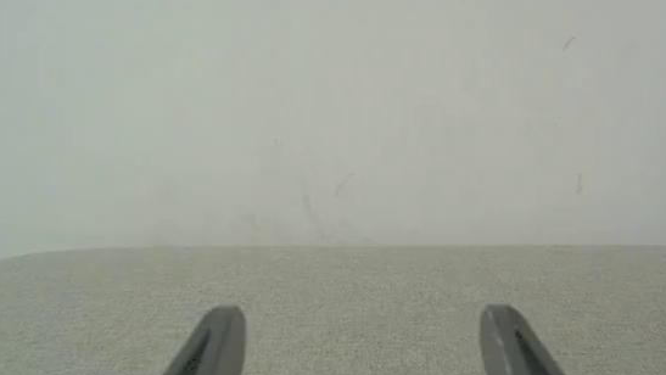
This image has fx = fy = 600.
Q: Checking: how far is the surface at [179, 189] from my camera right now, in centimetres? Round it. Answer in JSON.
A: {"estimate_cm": 63}
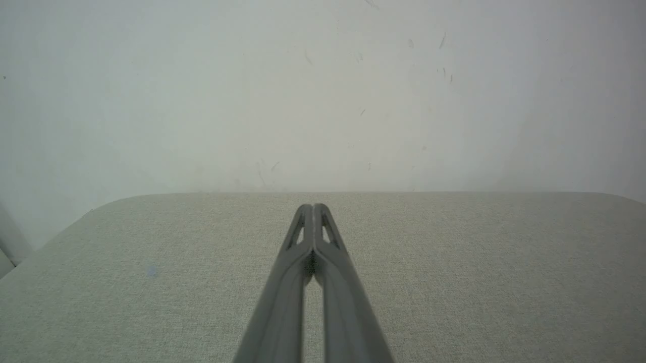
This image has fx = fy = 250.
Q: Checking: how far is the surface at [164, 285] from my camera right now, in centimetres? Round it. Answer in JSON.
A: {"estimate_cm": 26}
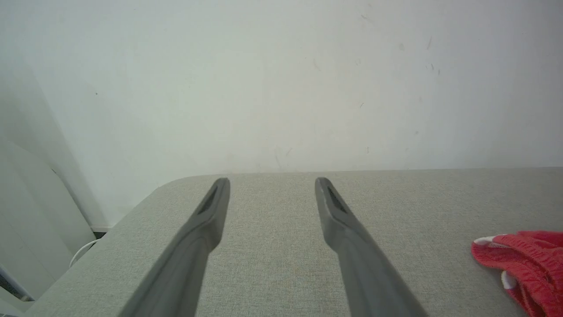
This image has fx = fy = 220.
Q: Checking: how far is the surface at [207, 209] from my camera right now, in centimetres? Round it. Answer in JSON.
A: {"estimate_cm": 8}
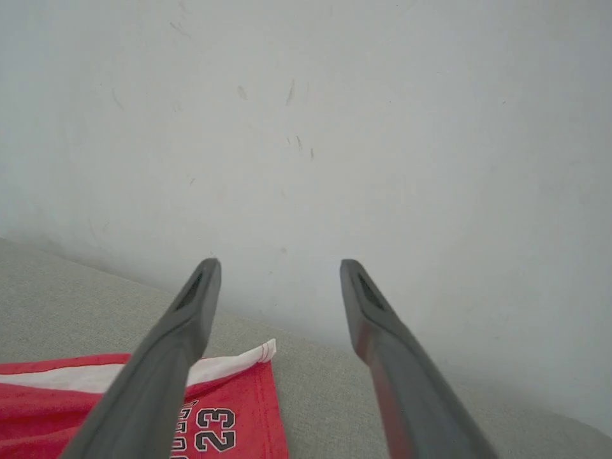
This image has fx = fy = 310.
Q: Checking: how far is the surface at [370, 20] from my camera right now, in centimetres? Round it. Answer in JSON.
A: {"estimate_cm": 33}
